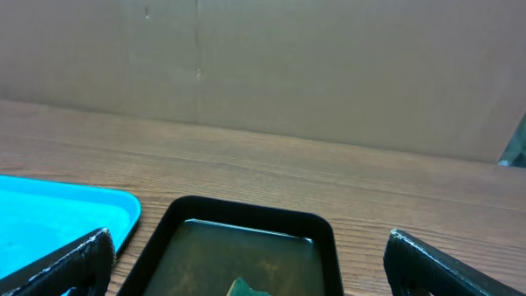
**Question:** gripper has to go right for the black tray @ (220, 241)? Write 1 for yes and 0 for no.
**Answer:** 0

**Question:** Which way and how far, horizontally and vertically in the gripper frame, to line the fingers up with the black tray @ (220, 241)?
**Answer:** 3.4 centimeters to the left / 17.5 centimeters down

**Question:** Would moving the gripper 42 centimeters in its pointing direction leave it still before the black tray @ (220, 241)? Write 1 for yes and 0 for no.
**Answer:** 0

